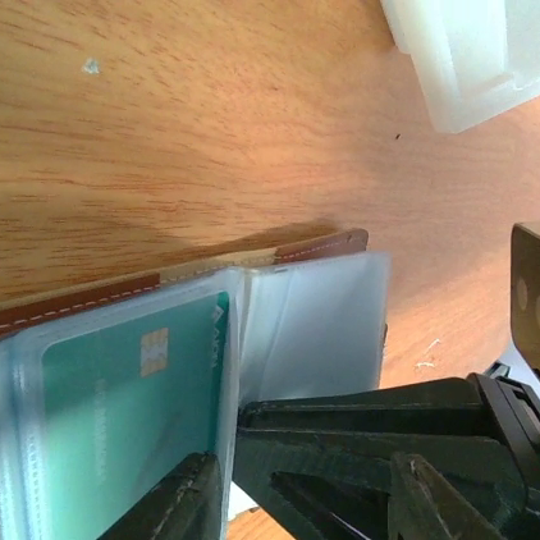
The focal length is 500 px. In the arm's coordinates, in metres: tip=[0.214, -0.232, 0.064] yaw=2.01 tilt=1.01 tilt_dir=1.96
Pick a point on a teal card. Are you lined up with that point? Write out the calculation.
Teal card: at (131, 387)
Where the gripper would land if lowered straight down: (139, 395)
Error right in the image ~ -0.002 m
Error up in the image ~ 0.003 m
Image right, in the arm's axes = (cos(yaw), sin(yaw)) = (cos(2.01), sin(2.01)) = (-0.425, 0.905)
Image up, in the arm's axes = (-sin(yaw), cos(yaw)) = (-0.905, -0.425)
Move = error right * image right + error up * image up = -0.002 * (-0.425, 0.905) + 0.003 * (-0.905, -0.425) = (-0.002, -0.003) m
Goal = tip + move = (0.214, -0.232) + (-0.002, -0.003) = (0.212, -0.235) m
Length of the move = sqrt((-0.002)**2 + (-0.003)**2) = 0.004 m
Lined up (within 0.02 m)? 0.004 < 0.02, so yes
